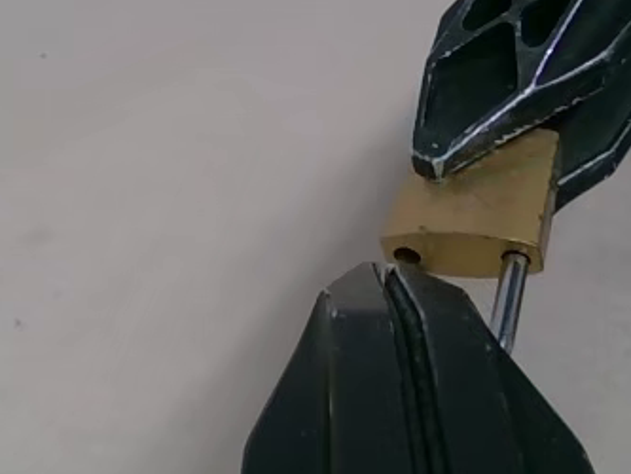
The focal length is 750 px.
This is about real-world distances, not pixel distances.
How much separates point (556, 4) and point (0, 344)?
21.1 cm

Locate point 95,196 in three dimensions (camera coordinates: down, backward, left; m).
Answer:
(-0.016, -0.296, 0.087)

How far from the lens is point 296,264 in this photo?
27.9 centimetres

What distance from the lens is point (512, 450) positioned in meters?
0.06

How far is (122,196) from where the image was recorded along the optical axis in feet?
0.97

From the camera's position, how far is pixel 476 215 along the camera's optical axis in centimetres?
10.8

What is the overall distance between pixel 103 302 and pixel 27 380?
3.7 cm

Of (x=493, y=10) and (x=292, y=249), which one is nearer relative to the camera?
(x=493, y=10)

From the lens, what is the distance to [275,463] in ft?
0.21

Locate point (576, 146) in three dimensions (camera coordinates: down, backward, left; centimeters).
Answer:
(-1.4, -11.8, -4.1)

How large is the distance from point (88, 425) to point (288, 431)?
183 mm

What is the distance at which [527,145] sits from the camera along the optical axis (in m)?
0.11

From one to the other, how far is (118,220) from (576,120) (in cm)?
20.6

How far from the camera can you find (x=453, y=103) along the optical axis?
0.367 ft

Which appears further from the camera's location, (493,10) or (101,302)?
(101,302)

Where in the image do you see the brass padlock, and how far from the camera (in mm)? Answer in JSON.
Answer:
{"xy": [480, 220], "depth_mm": 107}

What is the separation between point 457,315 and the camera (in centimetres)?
7.7
